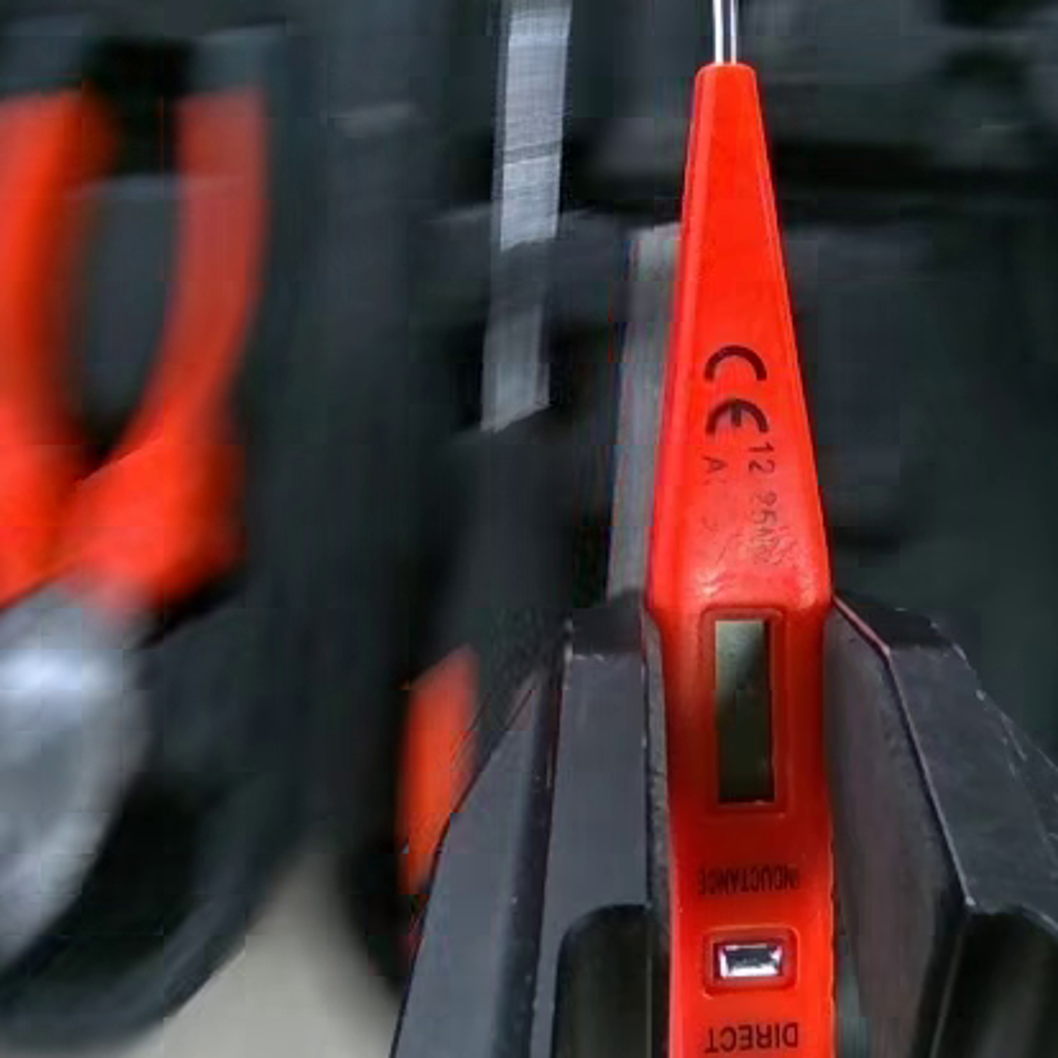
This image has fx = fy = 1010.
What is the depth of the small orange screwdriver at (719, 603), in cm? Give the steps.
Physical size ≈ 1.7 cm
Edges: (648, 606), (832, 600)
Apparent size = sqrt((832 - 648)^2 + (606 - 600)^2) = 184 px
Depth = focal length * physical size / apparent size = 1010 * 1.7 / 184 = 9.3 cm
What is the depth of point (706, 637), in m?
0.091
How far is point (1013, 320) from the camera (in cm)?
17.9
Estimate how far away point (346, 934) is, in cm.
13.9
